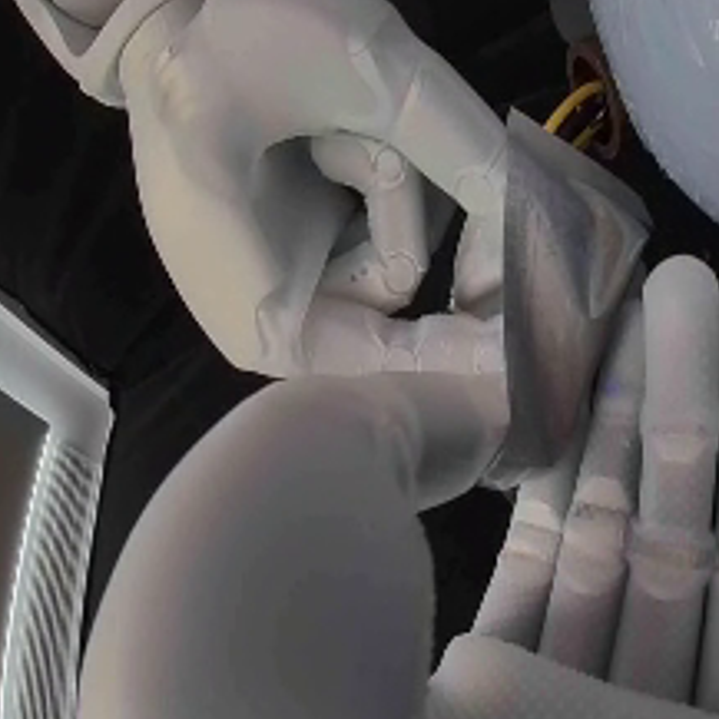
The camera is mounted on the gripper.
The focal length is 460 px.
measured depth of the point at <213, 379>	47.5 in
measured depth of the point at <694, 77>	3.5 in
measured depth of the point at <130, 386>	59.6 in
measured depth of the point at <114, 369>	60.4 in
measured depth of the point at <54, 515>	47.7 in
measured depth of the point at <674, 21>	3.4 in
